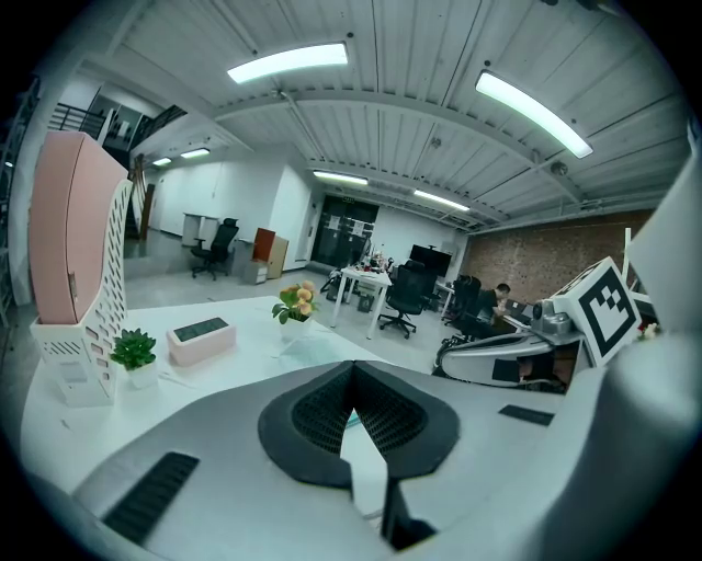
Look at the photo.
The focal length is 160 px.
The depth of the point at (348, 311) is 280 cm.
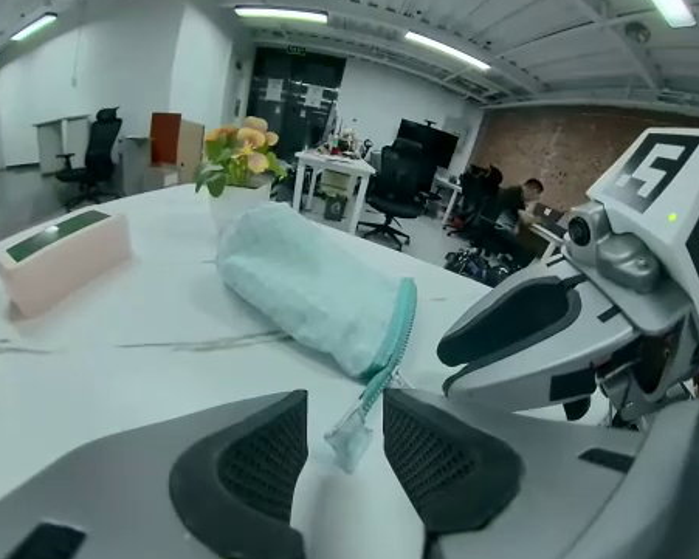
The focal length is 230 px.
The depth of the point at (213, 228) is 30 cm.
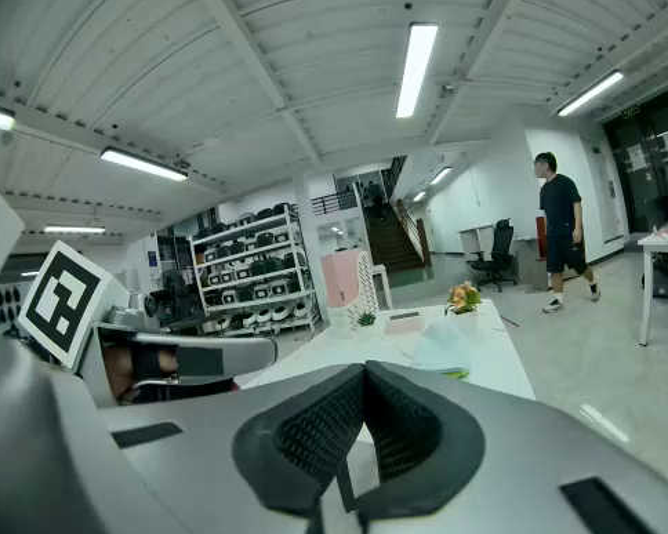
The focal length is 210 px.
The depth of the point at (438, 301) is 303 cm.
